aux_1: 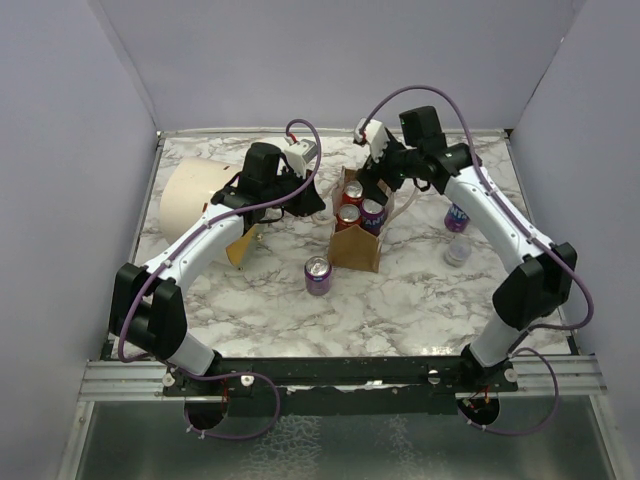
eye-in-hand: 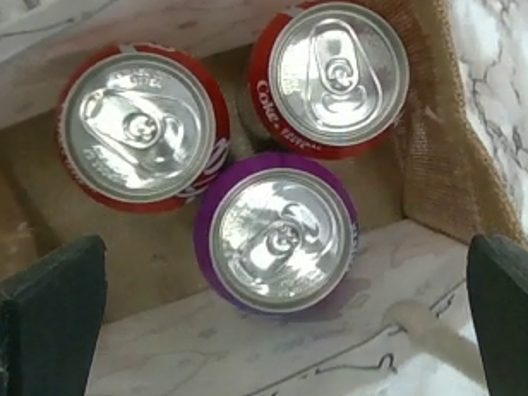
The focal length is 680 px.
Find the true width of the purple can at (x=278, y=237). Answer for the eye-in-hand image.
It measures about 6.0 cm.
